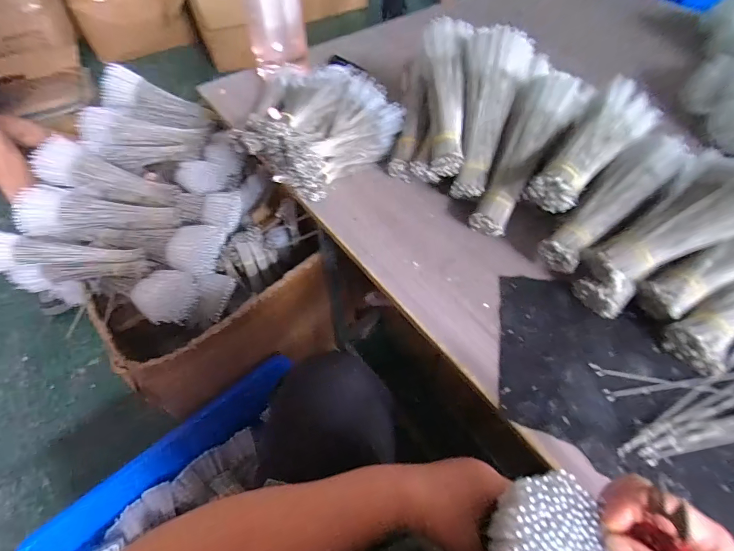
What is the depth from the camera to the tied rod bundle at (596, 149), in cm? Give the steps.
Opposite edges: (644, 91), (533, 203)
Physical size across the view ≈ 20.9 cm
Size in the image = sqrt((644 - 533)^2 + (203 - 91)^2) = 158 px
Focal length ≈ 390 px
Distance = focal length * physical size / size in the image = 390 * 20.9 / 158 = 51.6 cm
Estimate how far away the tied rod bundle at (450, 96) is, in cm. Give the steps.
Opposite edges: (449, 17), (436, 176)
Physical size across the view ≈ 23.9 cm
Size in the image = sqrt((449 - 436)^2 + (176 - 17)^2) = 160 px
Distance = focal length * physical size / size in the image = 390 * 23.9 / 160 = 58.3 cm
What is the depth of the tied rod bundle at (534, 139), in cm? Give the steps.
Opposite edges: (570, 74), (470, 226)
Physical size across the view ≈ 26.0 cm
Size in the image = sqrt((570 - 470)^2 + (226 - 74)^2) = 182 px
Distance = focal length * physical size / size in the image = 390 * 26.0 / 182 = 55.7 cm
